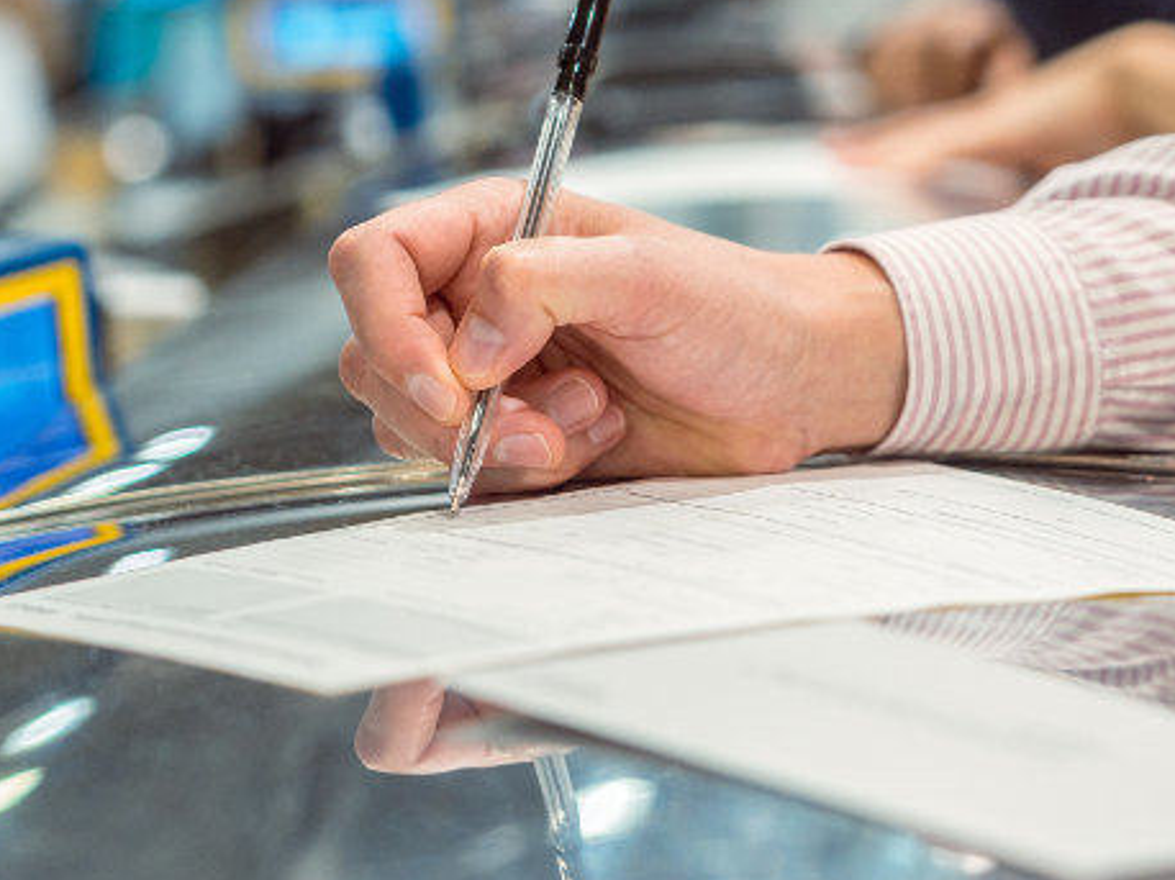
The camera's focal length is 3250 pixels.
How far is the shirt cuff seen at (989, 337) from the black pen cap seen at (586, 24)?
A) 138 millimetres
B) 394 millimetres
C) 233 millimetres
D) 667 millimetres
A
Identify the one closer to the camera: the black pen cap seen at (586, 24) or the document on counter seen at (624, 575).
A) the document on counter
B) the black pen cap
A
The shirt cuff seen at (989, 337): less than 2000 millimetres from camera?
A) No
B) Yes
B
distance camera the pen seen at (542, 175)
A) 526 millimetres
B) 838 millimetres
B
